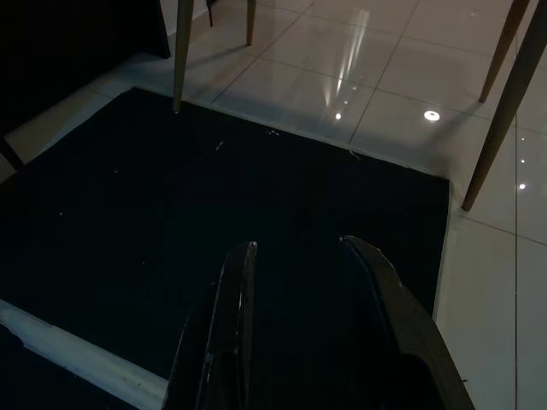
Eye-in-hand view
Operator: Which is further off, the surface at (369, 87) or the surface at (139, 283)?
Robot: surface at (369, 87)
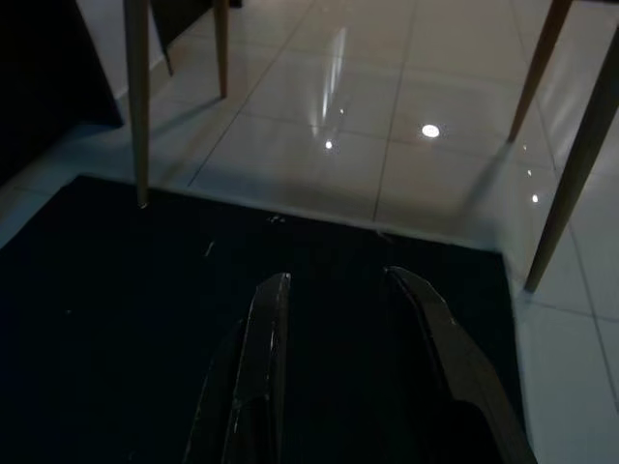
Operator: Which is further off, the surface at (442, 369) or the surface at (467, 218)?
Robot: surface at (467, 218)
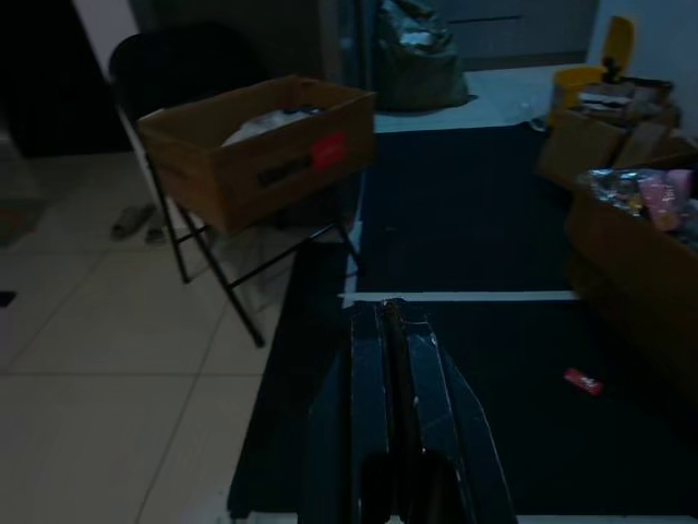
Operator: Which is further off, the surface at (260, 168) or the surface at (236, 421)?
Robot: surface at (236, 421)
